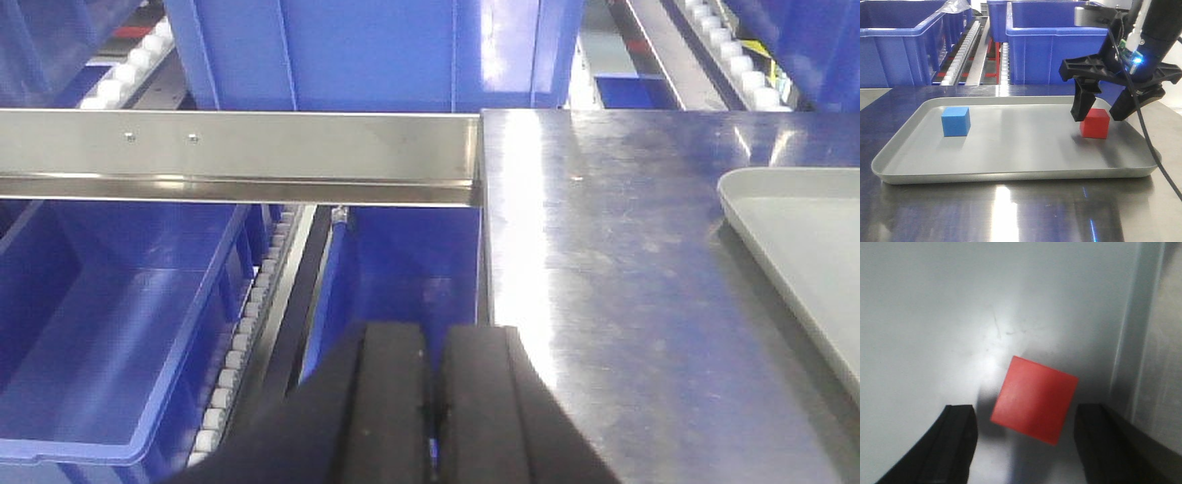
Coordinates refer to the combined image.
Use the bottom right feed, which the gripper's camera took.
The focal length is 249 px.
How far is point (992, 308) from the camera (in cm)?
16.7
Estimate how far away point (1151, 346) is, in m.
0.159
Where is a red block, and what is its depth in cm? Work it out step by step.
Pixel: (1035, 399)
Opposite edges: (1022, 433), (1046, 366)
Size in the image = √((1046 - 1022)² + (433 - 366)²) = 71 px
Real size ≈ 3.5 cm
Distance = focal length · real size / size in the image = 249 · 3.5 / 71 = 12.3 cm
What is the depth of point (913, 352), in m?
0.170
